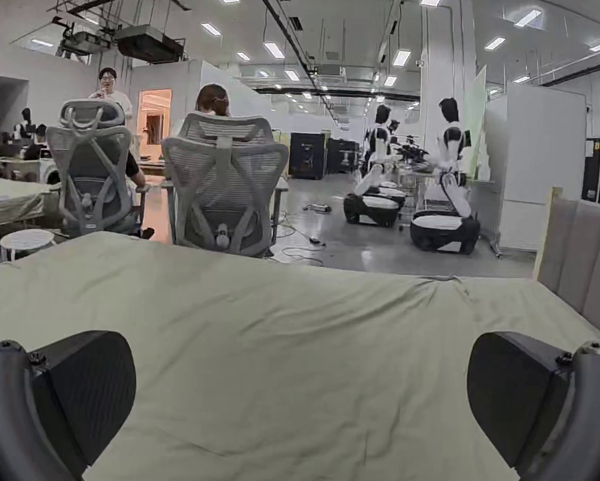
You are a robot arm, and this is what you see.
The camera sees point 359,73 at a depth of 7.46 metres.
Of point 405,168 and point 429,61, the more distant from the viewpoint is point 429,61.
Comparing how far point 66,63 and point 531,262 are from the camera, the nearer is point 531,262.
